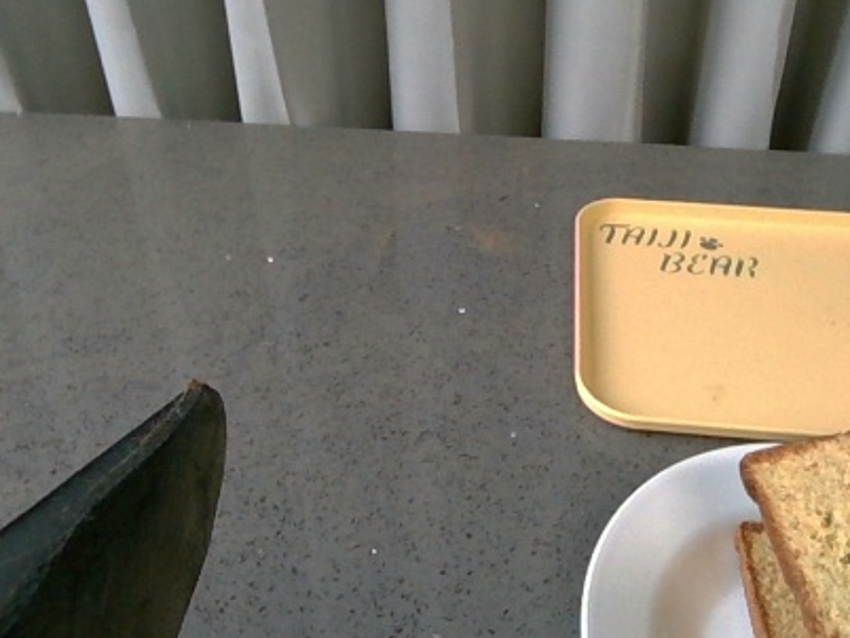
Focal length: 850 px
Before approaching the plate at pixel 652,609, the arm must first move 2.4 in to the right and 9.0 in down.
